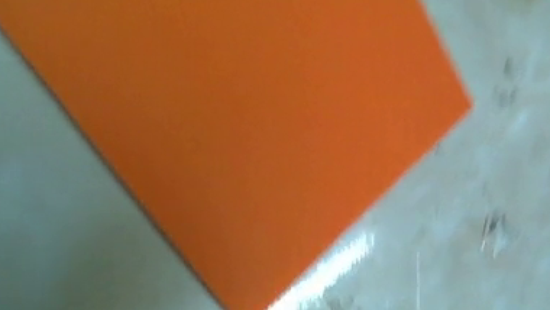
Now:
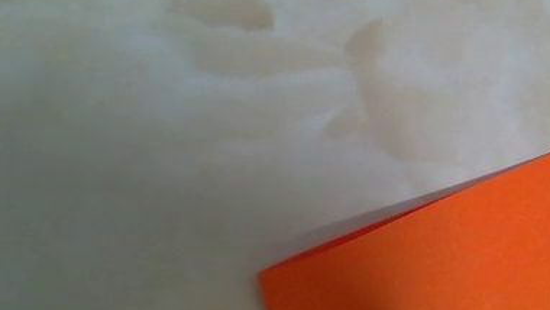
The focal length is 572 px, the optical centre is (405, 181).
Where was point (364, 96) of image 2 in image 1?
out of view
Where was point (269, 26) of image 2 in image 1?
out of view
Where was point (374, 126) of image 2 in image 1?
out of view
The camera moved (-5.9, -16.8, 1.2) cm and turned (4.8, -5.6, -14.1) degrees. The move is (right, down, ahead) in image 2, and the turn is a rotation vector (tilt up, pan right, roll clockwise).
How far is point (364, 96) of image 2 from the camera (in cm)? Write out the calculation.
In image 1: out of view, so can't triangulate
Depth ≈ 9.0 cm
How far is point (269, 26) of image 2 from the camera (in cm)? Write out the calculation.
In image 1: out of view, so can't triangulate
Depth ≈ 8.1 cm
